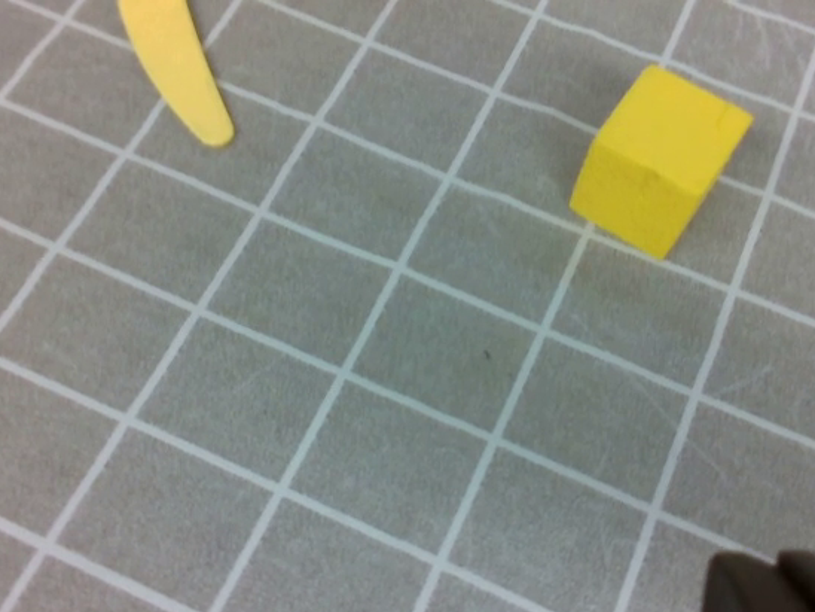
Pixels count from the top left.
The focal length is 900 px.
### The yellow cube — how wide is it in reality? Answer in metres. Digits only.
0.035

### Please tell me the depth of the pale yellow knife as seen from the camera. Answer in metres. Digits only.
0.311

